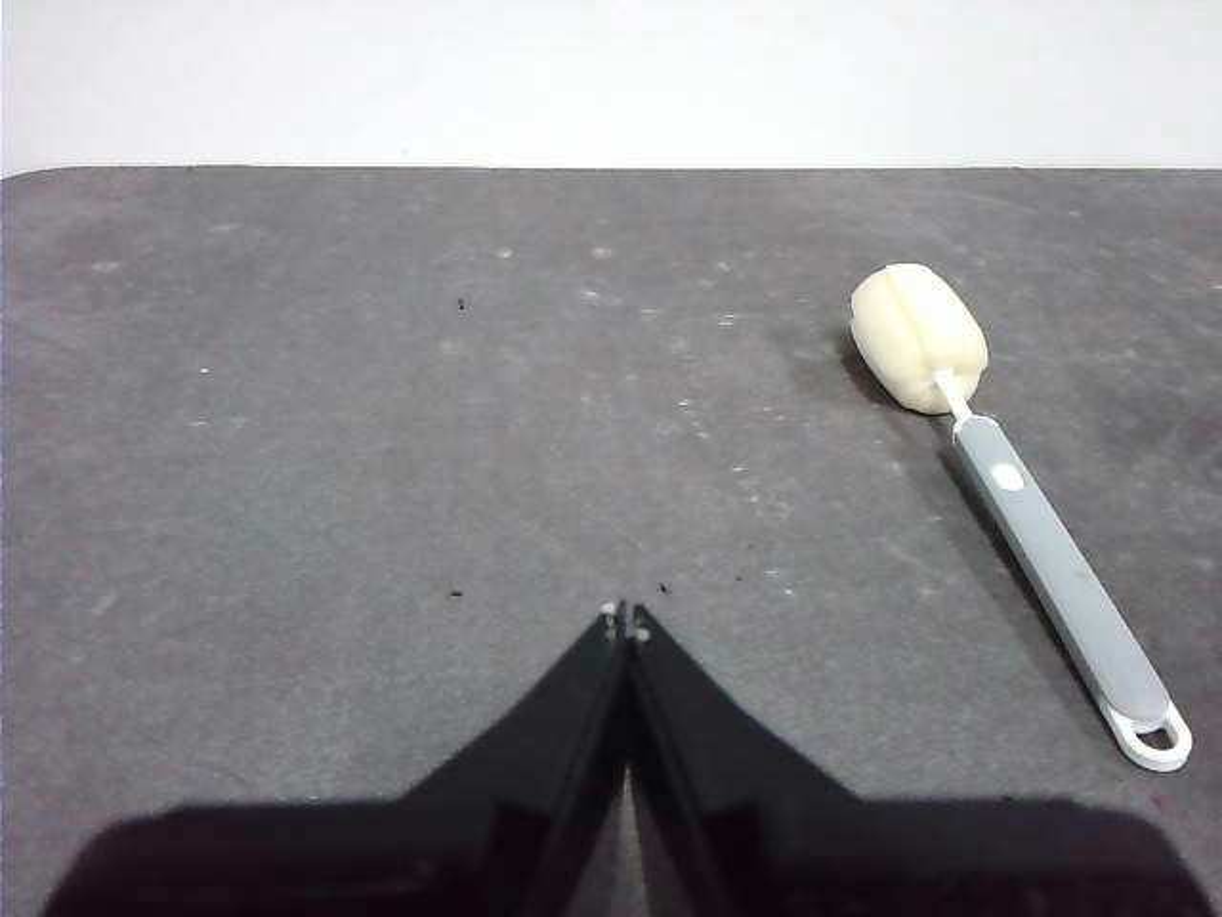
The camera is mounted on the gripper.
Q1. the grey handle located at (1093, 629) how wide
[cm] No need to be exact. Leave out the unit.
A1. 2

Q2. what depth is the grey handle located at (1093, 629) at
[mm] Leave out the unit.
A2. 282

